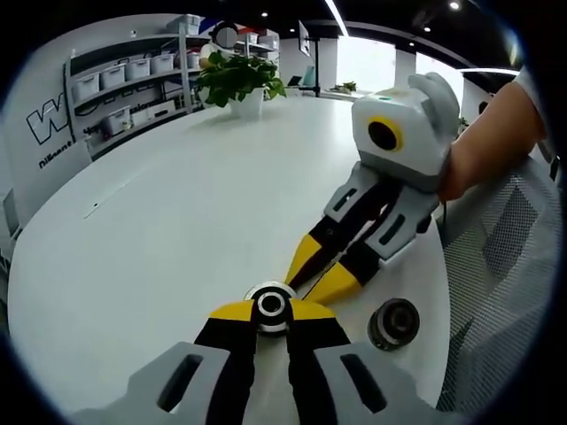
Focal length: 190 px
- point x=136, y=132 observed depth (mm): 1727
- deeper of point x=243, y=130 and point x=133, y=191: point x=243, y=130
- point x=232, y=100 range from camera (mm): 633
